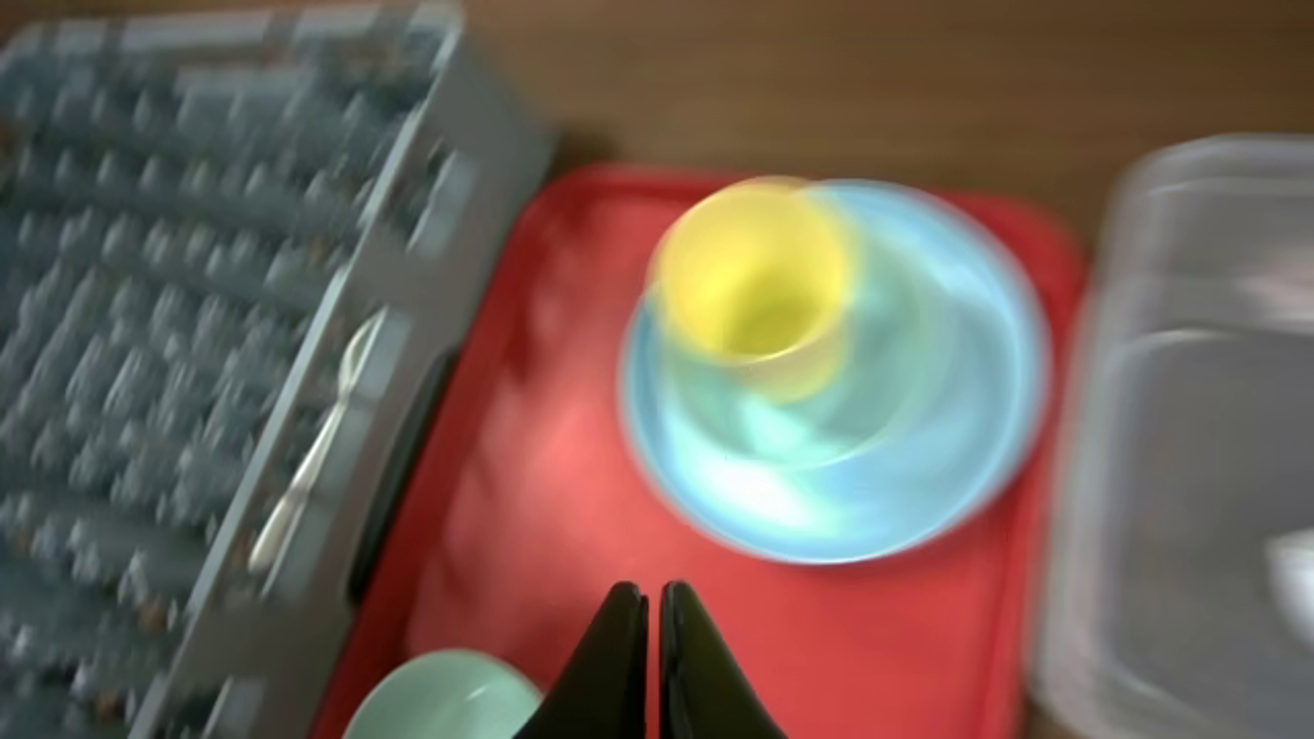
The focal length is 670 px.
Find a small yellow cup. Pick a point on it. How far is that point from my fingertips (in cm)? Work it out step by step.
Where the fingertips would meet: pixel (649, 611), depth ≈ 9.5 cm
Small yellow cup: pixel (754, 269), depth ≈ 26.3 cm
Ahead = object depth - fingertip depth = 26.3 - 9.5 = 16.8 cm
Right of the fingertips ≈ 4.1 cm
Down from the fingertips ≈ -7.3 cm
Straight-line distance = √(ahead² + right² + down²) = √(16.8² + 4.1² + (-7.3)²) = 18.8 cm
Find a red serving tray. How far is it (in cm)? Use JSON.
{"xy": [877, 643], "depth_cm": 27.6}
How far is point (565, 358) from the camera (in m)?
0.375
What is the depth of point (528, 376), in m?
0.379
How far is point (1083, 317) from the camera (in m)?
0.284
